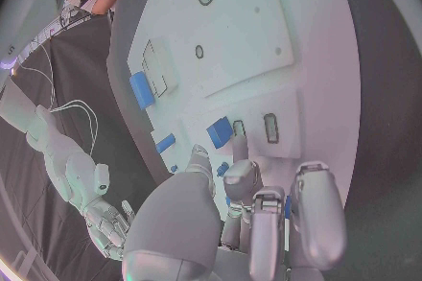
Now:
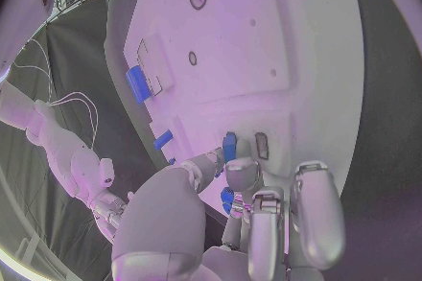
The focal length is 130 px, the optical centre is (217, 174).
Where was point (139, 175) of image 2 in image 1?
[138, 192]
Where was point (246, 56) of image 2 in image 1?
[252, 40]
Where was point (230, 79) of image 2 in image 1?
[237, 64]
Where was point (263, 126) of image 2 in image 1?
[271, 106]
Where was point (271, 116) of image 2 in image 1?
[279, 94]
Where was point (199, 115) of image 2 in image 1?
[204, 111]
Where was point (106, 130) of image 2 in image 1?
[106, 145]
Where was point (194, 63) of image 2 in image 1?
[200, 56]
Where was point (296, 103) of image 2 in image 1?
[301, 79]
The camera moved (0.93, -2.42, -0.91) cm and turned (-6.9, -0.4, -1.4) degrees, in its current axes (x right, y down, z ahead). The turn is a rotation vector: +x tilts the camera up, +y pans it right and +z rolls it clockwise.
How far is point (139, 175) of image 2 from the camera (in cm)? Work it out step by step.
Match in image 1: (138, 192)
Lens distortion: too large to triangulate
Depth ≈ 108.9 cm
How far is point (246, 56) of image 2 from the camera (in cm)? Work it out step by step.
Match in image 1: (252, 40)
Lens distortion: too large to triangulate
Depth ≈ 7.7 cm
